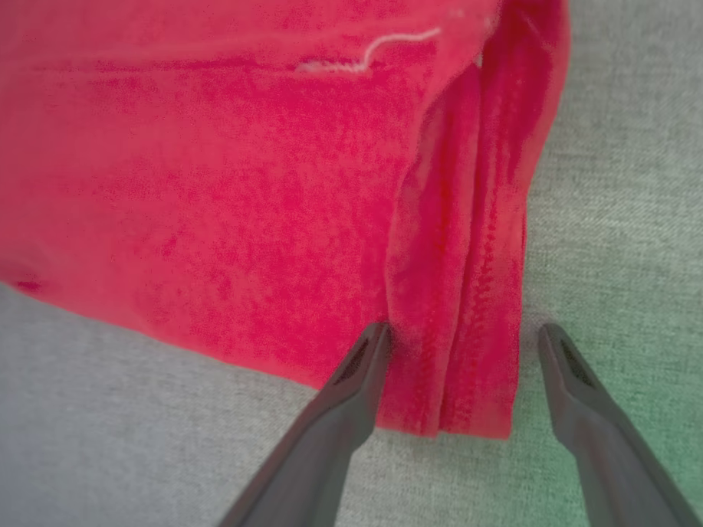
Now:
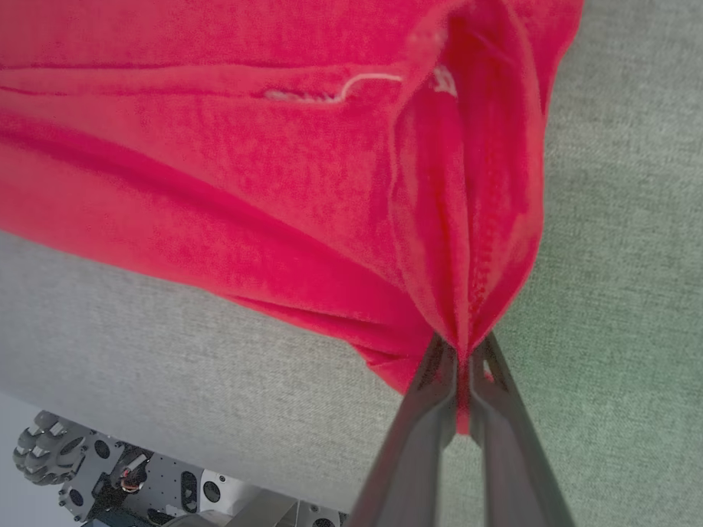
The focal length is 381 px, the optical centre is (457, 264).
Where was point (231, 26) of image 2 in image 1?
[227, 252]
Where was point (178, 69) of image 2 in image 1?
[176, 288]
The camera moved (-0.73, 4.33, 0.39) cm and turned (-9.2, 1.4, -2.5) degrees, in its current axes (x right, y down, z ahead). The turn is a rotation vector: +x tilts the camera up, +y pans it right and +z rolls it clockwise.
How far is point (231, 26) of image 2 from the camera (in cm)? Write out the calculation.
Same point in image 1: (227, 252)
Lens distortion: small
Corrected for the turn = (227, 252) rotated by (9.2, -1.4, 2.5) degrees = (211, 179)
Shift in y = 179 - 26 = 153 px
Pixels from centre = 179 - 264 = -85 px
Depth = (focal length * move down - pixels from centre * move ahead) / shift = (381 * 4.33 - (-85) * 0.39) / 153 = (1649.73 - (-33.15)) / 153 = 1682.88 / 153 = 11.0 cm
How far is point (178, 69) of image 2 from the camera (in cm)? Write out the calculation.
Same point in image 1: (176, 288)
Lens distortion: too large to triangulate
Depth ~ 11.0 cm
